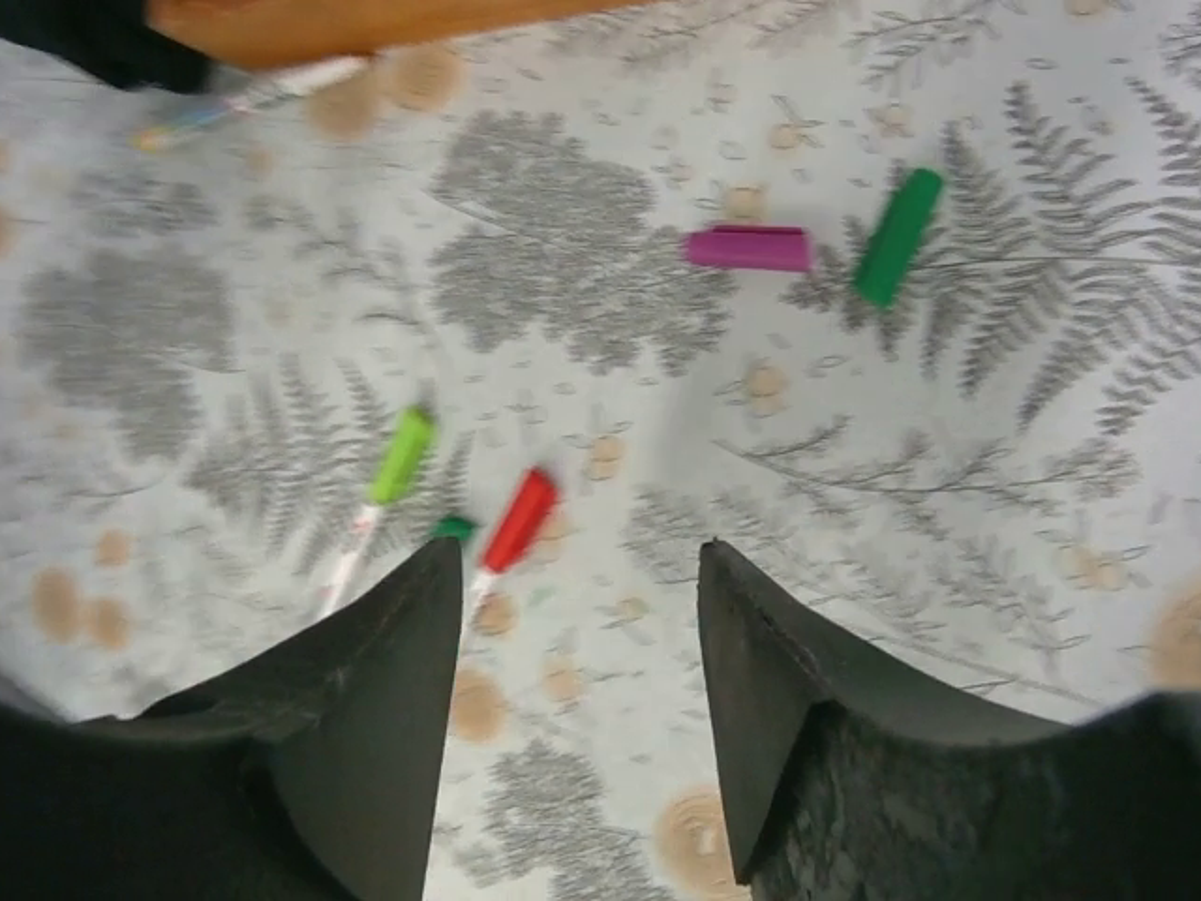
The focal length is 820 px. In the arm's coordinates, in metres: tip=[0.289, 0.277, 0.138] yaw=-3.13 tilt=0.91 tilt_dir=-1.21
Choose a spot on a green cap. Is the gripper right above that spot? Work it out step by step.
Green cap: at (894, 244)
Spot straight below the gripper: (747, 496)
Gap right in the picture ≈ 0.046 m
Gap up in the picture ≈ 0.078 m
Picture right, in the arm's axes = (cos(yaw), sin(yaw)) = (cos(-3.13), sin(-3.13)) = (-1.000, -0.012)
Picture up, in the arm's axes = (-sin(yaw), cos(yaw)) = (0.012, -1.000)
Move = gap right × picture right + gap up × picture up = 0.046 × (-1.000, -0.012) + 0.078 × (0.012, -1.000) = (-0.045, -0.079) m
Goal = tip + move = (0.289, 0.277) + (-0.045, -0.079) = (0.244, 0.198) m
Length of the move = √((-0.045)² + (-0.079)²) = 0.091 m
Lined up (within 0.02 m)? 0.091 ≥ 0.02, so no
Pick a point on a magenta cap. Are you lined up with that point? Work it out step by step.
Magenta cap: at (732, 244)
Spot straight below the gripper: (747, 496)
Gap right in the picture ≈ -0.003 m
Gap up in the picture ≈ 0.082 m
Picture right, in the arm's axes = (cos(yaw), sin(yaw)) = (cos(-3.13), sin(-3.13)) = (-1.000, -0.012)
Picture up, in the arm's axes = (-sin(yaw), cos(yaw)) = (0.012, -1.000)
Move = gap right × picture right + gap up × picture up = -0.003 × (-1.000, -0.012) + 0.082 × (0.012, -1.000) = (0.004, -0.082) m
Goal = tip + move = (0.289, 0.277) + (0.004, -0.082) = (0.293, 0.195) m
Length of the move = √(0.004² + (-0.082)²) = 0.082 m
Lined up (within 0.02 m)? 0.082 ≥ 0.02, so no
